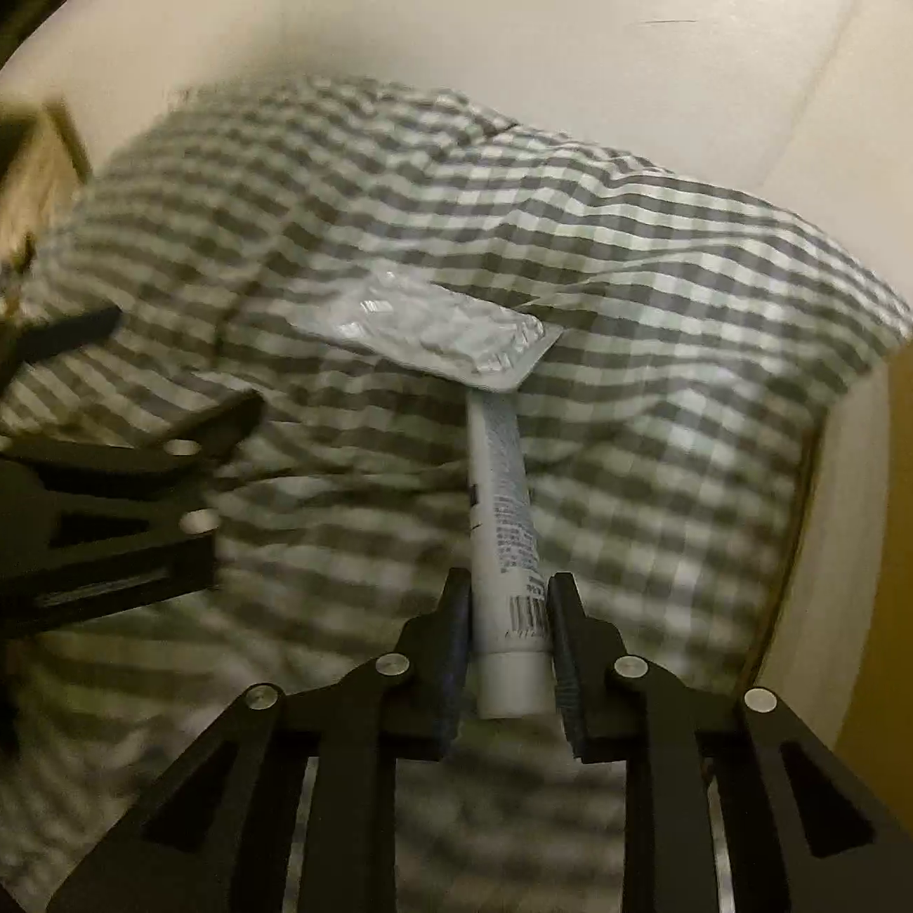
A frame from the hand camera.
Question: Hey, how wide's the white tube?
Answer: To grasp the white tube, the gripper must open about 17 millimeters.

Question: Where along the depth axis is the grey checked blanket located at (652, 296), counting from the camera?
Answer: The z-distance from the camera to the grey checked blanket is 177 millimeters.

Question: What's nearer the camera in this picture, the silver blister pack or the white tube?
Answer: The nearer to the camera, of the silver blister pack and the white tube, is the white tube.

